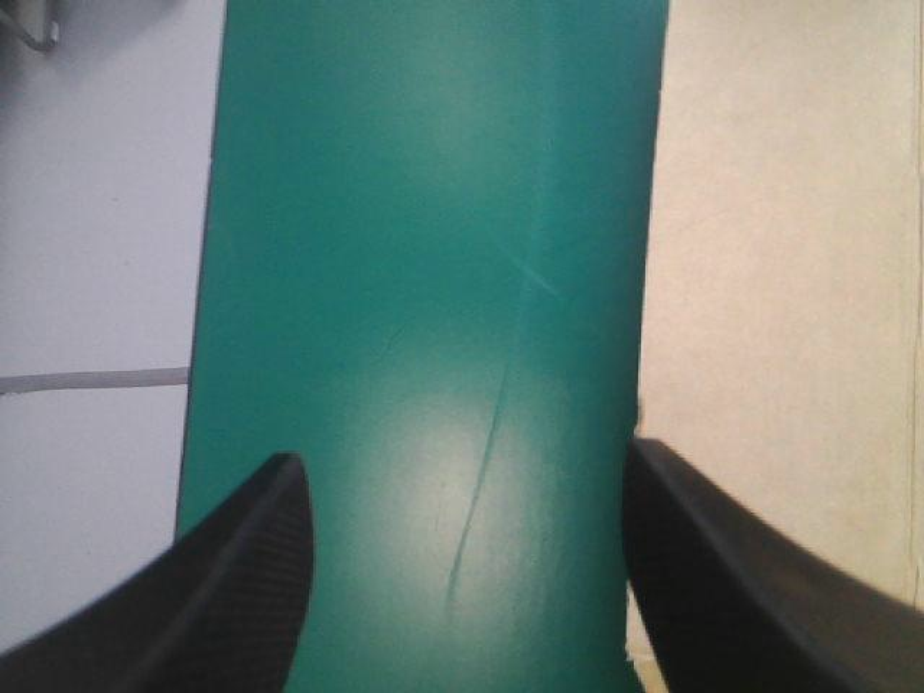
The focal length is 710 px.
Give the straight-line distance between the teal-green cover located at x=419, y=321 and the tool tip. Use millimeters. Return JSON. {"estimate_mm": 231}
